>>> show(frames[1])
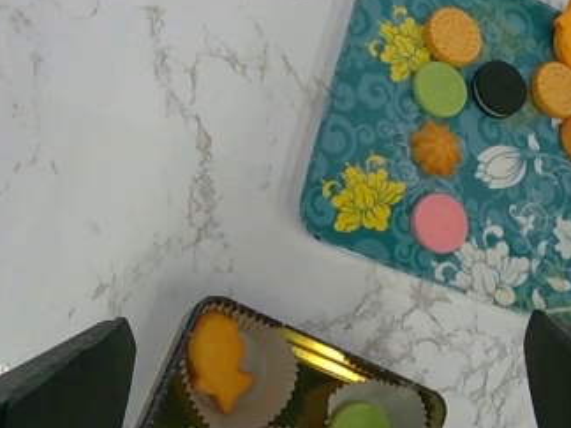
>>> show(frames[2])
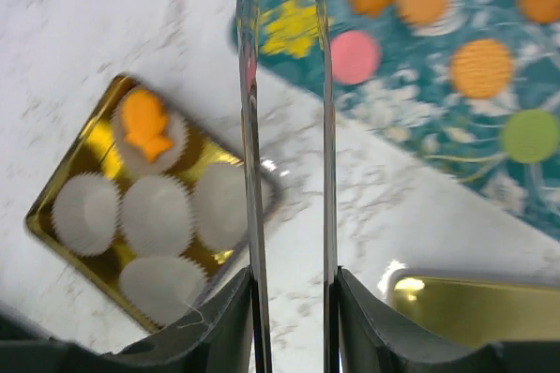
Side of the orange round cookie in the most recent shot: right.
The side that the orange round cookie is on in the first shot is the right.
